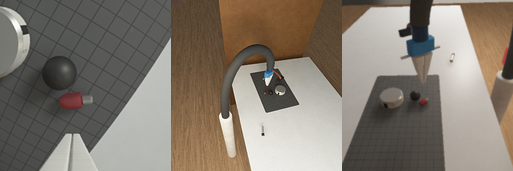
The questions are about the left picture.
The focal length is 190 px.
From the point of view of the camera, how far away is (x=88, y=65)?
0.768ft

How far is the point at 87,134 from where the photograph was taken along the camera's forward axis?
266 millimetres

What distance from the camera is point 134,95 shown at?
0.247 m

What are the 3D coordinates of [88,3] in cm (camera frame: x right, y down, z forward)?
(0.4, -9.6, 21.0)

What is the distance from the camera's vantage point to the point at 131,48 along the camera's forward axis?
0.227 m

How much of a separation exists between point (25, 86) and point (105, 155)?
0.156m

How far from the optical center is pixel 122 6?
21.1cm

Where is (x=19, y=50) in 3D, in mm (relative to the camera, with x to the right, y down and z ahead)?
(-71, -37, 195)

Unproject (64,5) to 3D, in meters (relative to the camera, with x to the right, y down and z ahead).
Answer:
(-0.025, -0.095, 0.211)

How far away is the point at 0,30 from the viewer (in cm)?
18.5

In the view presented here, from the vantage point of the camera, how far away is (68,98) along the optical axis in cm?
22.9

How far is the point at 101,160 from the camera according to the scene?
0.282 meters

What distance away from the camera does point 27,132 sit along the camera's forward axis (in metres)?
0.265
